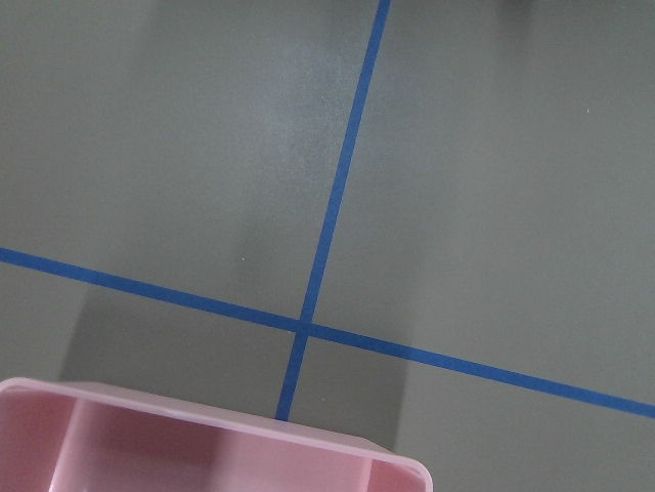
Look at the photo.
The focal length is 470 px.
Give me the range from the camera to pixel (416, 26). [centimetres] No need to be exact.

44 cm

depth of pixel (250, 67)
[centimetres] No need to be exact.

42 cm

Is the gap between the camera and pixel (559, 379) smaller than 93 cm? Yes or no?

Yes

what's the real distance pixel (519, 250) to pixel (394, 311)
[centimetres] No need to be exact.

12 cm

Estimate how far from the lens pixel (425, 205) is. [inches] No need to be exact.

16 in

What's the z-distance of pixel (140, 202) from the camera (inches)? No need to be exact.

15 in

